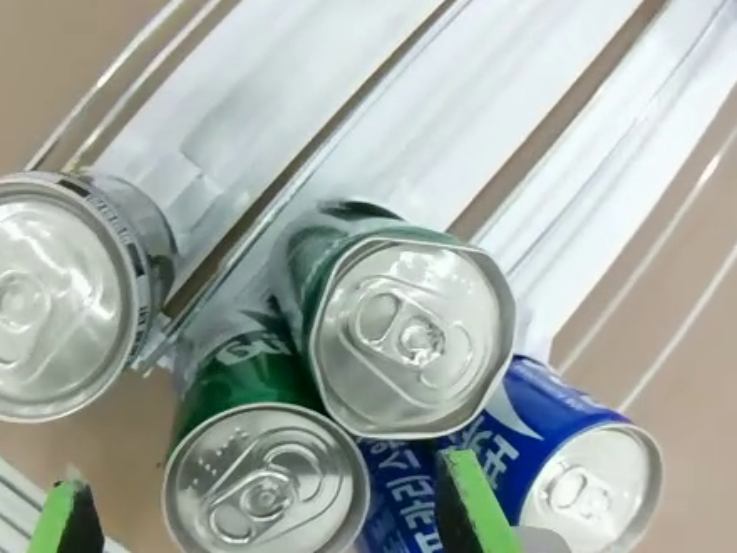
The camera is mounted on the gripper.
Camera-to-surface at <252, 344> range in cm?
17.8 cm
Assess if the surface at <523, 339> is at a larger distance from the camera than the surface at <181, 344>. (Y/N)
Y
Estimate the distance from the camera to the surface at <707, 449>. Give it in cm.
35.4 cm
